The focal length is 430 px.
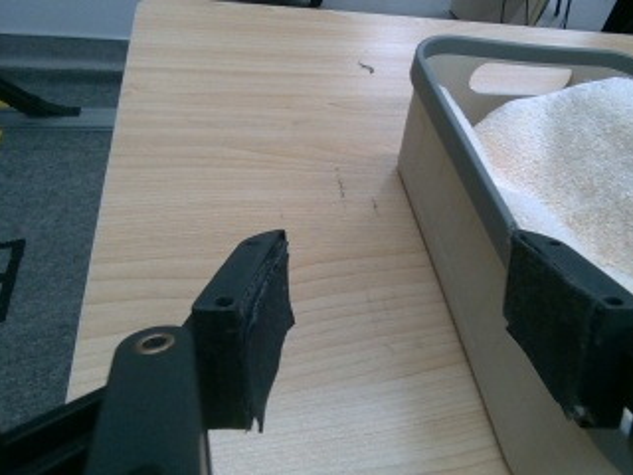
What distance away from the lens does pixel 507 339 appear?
0.592 feet

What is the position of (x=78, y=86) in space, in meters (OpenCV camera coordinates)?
(-0.644, -0.412, 1.220)

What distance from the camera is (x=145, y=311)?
0.738ft

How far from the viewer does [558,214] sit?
0.219 m

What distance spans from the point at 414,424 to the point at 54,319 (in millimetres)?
781

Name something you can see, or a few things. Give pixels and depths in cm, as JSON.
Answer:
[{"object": "bin", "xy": [463, 189], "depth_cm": 20.7}, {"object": "towel", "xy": [618, 169], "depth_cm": 20.4}]

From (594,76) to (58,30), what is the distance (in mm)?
1454

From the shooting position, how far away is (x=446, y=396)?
0.210m

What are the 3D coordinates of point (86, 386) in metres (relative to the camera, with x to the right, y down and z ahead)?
(-0.102, 0.067, 0.200)

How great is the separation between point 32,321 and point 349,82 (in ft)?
2.354

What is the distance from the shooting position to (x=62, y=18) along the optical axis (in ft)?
4.185

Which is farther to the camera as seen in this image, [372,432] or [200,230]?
[200,230]

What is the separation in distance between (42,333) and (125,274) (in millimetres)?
666

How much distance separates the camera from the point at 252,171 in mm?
299

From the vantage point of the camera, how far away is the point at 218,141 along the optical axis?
31.4cm

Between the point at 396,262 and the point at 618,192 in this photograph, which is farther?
the point at 396,262

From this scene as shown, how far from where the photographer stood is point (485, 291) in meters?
0.195

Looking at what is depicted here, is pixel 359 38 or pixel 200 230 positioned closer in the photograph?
pixel 200 230
